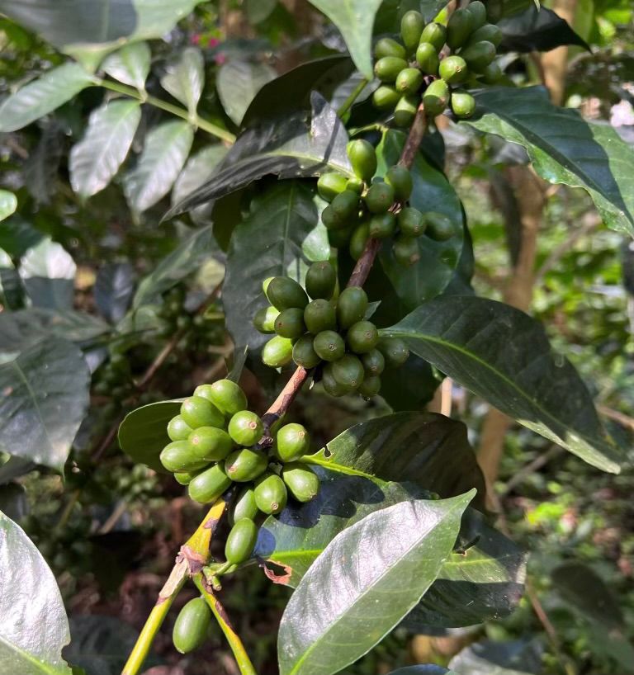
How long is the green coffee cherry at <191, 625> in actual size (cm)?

1.5

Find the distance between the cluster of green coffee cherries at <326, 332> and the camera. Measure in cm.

24.4

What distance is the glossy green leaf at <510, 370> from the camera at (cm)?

28.2

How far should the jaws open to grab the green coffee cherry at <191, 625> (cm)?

0.9

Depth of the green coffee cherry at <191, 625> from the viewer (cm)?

23.2

